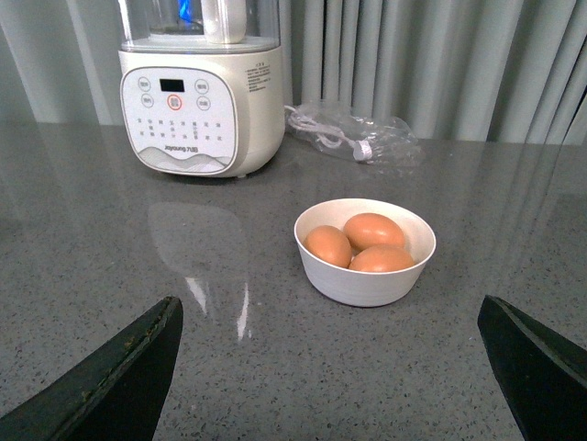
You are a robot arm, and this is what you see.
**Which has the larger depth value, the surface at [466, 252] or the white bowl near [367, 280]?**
The surface at [466, 252].

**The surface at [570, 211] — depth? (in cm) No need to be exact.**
About 45cm.

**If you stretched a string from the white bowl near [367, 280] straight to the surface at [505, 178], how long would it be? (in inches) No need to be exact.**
About 15in.

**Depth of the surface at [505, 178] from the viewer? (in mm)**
About 537mm.

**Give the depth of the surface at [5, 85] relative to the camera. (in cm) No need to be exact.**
About 75cm.

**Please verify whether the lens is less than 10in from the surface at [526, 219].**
No.

